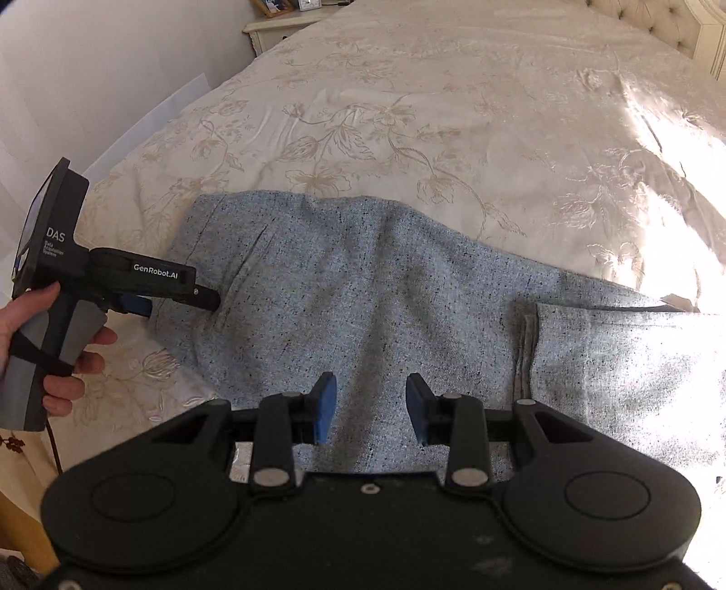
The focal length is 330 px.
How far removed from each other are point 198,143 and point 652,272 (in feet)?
2.049

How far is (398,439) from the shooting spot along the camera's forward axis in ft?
0.702

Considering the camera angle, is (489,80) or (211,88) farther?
(211,88)

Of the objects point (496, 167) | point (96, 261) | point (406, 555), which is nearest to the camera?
point (406, 555)

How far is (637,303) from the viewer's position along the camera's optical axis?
25.3 centimetres

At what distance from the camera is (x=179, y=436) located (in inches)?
2.71

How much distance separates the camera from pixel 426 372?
9.39 inches

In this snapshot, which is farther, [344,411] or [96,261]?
[344,411]

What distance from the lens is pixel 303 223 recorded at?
31.1 cm

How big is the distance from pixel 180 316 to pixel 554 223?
0.373 meters

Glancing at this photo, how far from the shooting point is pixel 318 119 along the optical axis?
427mm

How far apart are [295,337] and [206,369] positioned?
3.17 inches

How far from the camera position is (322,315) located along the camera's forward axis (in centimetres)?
26.4

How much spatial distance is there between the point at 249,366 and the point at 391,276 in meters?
0.136

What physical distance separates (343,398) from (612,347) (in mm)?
231

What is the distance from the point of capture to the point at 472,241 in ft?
0.955

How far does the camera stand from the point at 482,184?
0.337 metres

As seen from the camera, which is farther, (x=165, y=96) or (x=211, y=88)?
(x=211, y=88)

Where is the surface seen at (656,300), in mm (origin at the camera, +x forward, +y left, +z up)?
(251, -287, -3)

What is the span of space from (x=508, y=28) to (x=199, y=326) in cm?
109.5

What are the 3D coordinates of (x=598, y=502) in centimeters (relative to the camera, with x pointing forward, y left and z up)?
(4.1, -4.0, -3.6)

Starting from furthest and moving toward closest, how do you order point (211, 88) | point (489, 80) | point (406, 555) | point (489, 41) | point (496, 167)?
1. point (211, 88)
2. point (489, 41)
3. point (489, 80)
4. point (496, 167)
5. point (406, 555)

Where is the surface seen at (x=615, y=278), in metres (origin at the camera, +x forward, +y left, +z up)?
(0.268, -0.239, 0.018)
